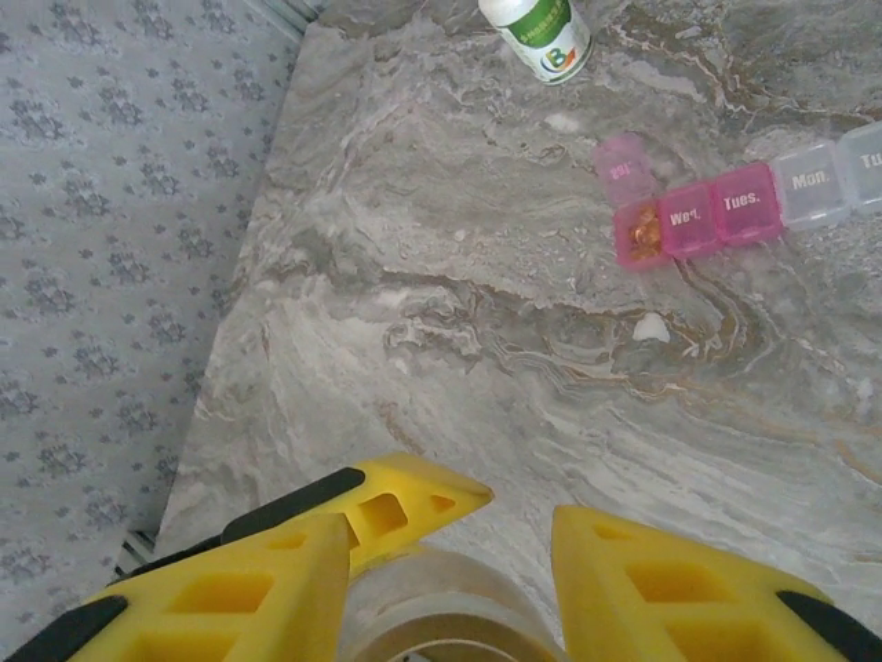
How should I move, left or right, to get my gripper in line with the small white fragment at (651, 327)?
Right

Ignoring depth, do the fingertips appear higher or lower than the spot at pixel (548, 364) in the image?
Lower

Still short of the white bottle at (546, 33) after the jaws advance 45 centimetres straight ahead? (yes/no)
No

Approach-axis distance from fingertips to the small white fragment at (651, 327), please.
About 21.8 centimetres

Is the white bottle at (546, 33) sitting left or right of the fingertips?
Right

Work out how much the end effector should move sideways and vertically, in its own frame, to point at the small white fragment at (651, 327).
12.3 centimetres right and 6.1 centimetres down

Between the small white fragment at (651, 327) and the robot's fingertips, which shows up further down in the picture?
The robot's fingertips

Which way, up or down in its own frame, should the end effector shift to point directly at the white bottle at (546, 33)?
Up

